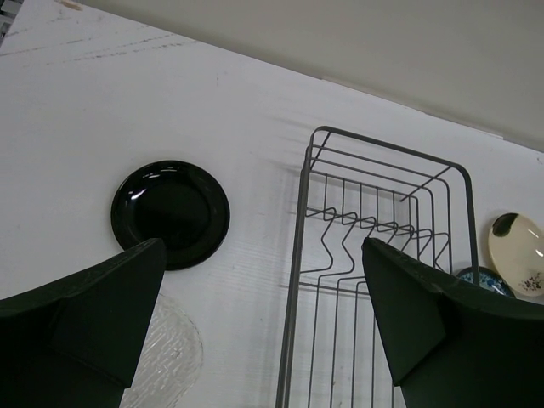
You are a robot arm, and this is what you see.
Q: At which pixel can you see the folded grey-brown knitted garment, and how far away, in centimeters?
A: not found
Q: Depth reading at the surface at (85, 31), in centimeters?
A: 49.2
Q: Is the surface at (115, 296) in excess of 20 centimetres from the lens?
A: no
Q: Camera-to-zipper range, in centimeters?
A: no zipper in this image
